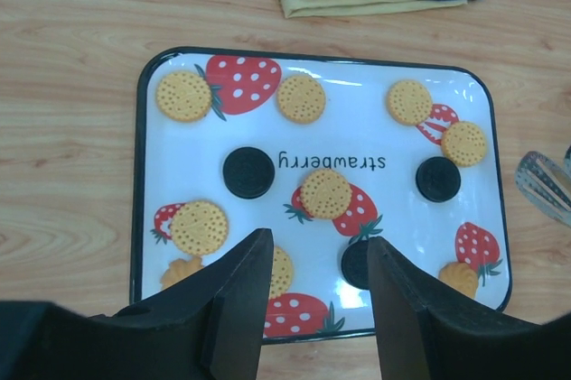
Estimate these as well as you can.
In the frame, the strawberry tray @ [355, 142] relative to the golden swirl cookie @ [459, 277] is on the left.
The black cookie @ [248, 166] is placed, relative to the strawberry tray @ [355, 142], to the left in this shot.
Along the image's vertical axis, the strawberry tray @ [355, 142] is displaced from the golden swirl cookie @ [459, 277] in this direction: up.
